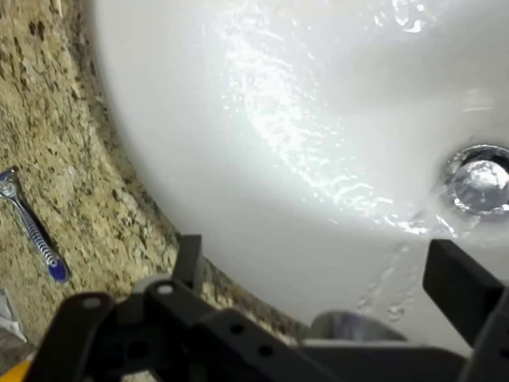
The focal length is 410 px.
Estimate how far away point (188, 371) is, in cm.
9.8
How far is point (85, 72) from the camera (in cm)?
29.2
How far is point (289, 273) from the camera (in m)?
0.274
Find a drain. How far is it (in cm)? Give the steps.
Pixel: (486, 172)
Edge pixels: (485, 144), (488, 215)
Apparent size = sqrt((488 - 485)**2 + (215 - 144)**2) = 71 px
Real size ~ 4.9 cm
Distance = focal length * real size / apparent size = 410 * 4.9 / 71 = 28.3 cm
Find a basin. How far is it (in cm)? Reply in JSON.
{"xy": [299, 107], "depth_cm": 31.0}
